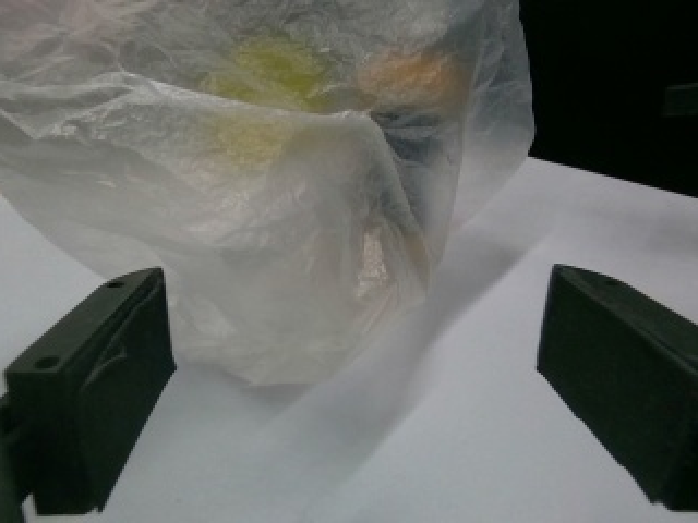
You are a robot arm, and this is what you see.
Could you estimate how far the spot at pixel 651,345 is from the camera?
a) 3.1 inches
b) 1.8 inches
a)
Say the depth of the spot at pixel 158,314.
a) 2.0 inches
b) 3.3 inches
b)
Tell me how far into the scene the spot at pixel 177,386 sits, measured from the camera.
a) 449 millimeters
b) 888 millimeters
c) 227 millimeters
c)
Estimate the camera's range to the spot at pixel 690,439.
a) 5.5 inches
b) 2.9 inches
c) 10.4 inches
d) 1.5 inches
b)
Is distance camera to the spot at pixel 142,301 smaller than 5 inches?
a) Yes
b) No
a)
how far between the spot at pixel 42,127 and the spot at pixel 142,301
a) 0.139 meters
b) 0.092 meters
b)
